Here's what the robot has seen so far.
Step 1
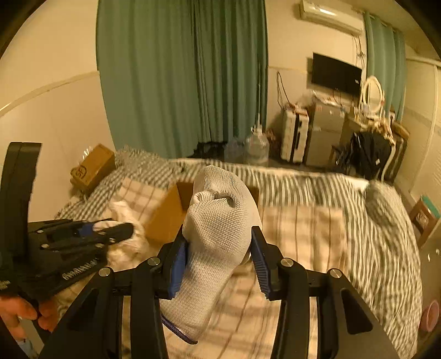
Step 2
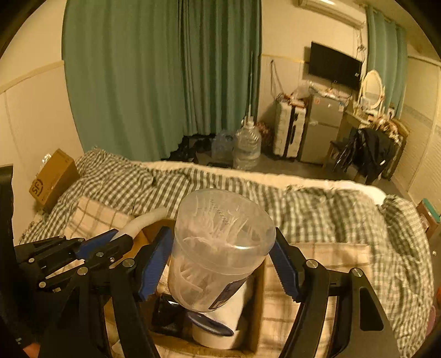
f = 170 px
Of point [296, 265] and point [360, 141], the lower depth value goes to point [296, 265].
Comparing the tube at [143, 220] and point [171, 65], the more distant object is point [171, 65].
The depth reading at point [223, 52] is 156.7 centimetres.
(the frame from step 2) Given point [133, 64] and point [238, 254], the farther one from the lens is point [133, 64].
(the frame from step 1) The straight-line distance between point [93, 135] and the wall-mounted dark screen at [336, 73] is 251.3 centimetres.
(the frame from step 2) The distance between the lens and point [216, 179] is 45.3 centimetres.
